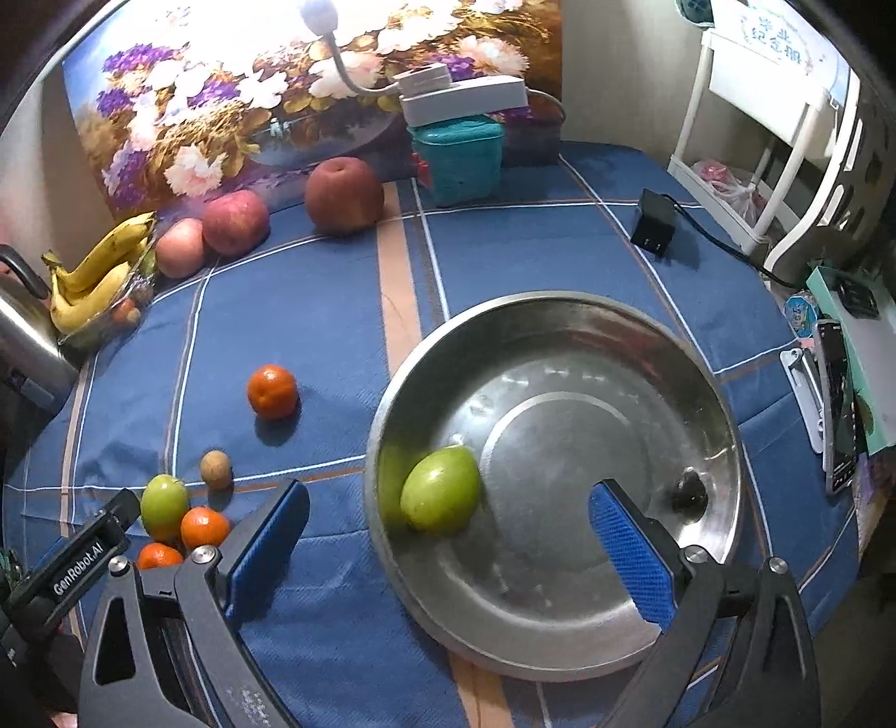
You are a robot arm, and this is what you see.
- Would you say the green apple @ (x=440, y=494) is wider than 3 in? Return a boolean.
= false
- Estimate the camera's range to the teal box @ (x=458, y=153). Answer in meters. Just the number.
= 0.262
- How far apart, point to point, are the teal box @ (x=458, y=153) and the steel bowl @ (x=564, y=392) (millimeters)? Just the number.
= 230
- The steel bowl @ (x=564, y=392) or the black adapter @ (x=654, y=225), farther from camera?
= black adapter
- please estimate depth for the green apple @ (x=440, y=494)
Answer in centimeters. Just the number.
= 16.3
